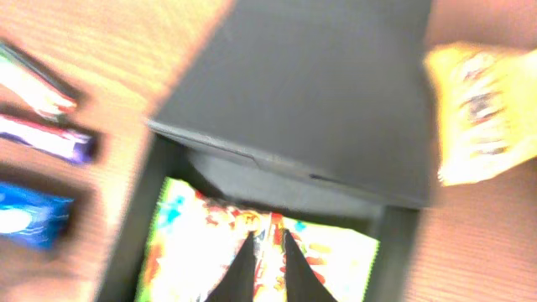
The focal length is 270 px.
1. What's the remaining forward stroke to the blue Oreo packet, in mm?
128 mm.
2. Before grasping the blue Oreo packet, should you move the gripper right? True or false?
False.
